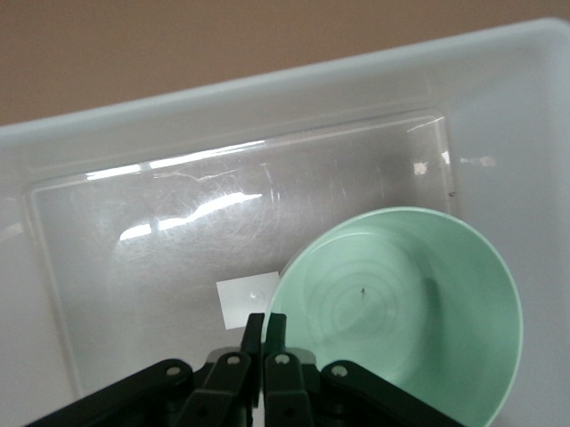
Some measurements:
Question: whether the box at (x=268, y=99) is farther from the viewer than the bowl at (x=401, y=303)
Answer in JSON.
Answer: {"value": false}

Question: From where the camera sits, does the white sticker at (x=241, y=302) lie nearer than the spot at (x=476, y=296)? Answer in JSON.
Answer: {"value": false}

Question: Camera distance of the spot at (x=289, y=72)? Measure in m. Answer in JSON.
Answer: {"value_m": 0.134}

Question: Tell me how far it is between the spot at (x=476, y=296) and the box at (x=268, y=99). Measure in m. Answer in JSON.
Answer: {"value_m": 0.136}

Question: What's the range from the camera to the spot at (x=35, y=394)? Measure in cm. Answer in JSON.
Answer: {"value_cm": 22.4}

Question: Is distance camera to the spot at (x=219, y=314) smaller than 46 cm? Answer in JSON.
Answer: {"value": true}

